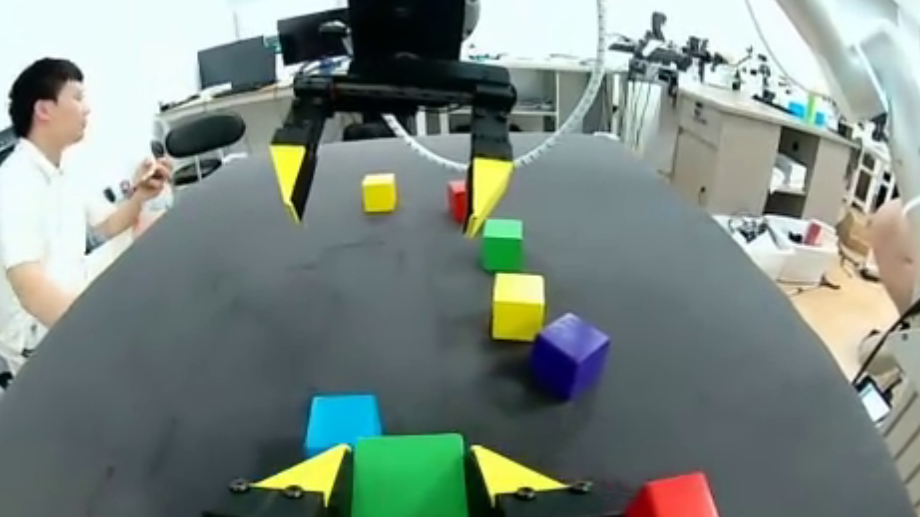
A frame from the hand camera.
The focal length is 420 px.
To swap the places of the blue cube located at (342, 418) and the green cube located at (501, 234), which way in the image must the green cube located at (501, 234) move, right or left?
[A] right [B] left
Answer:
B
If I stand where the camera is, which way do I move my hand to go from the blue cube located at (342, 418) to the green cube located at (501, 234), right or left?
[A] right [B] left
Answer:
A
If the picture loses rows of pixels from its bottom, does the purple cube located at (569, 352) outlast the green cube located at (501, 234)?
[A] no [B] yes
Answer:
A
